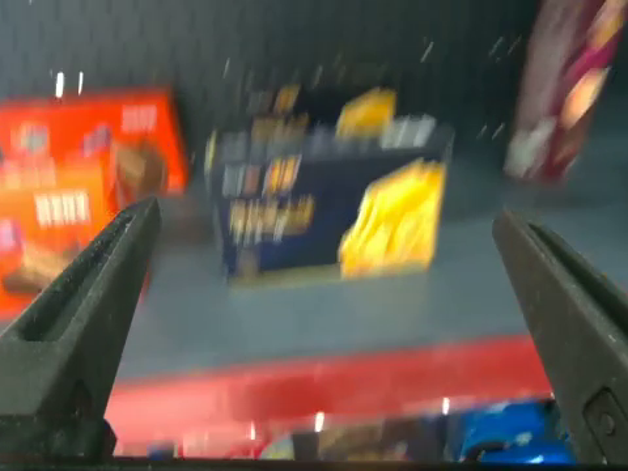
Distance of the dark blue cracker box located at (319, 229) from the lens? 305 millimetres
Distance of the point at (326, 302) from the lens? 309 millimetres
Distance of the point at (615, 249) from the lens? 365 millimetres
